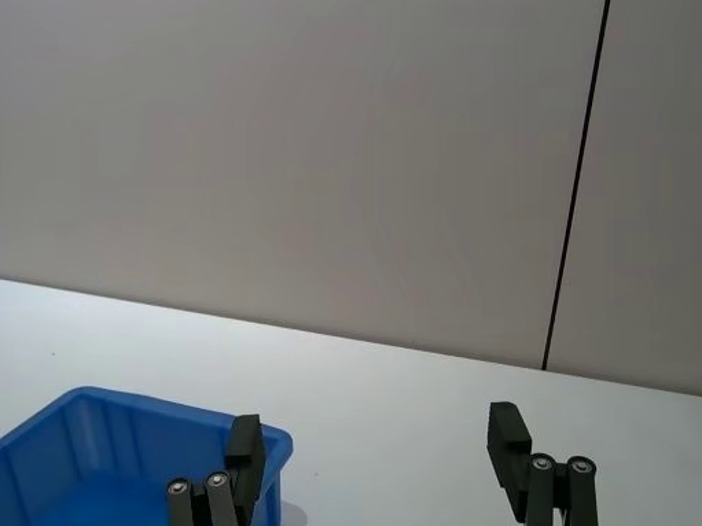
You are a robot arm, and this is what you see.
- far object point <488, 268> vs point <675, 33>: point <488, 268>
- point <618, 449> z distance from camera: 45 cm
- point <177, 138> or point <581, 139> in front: point <581, 139>
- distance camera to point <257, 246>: 62 cm
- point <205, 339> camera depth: 61 cm
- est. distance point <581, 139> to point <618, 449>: 27 cm
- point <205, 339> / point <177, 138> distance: 22 cm
